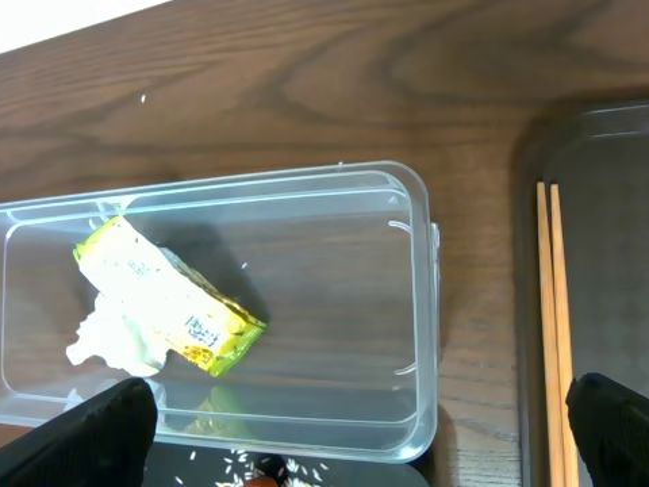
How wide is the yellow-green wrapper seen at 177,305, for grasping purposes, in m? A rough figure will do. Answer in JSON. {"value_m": 0.05}
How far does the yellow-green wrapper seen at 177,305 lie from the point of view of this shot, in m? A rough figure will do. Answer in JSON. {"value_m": 0.29}
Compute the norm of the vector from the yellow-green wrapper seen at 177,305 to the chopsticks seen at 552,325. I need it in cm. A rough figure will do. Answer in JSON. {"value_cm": 24}
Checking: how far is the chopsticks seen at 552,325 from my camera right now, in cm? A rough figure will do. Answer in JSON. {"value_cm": 26}
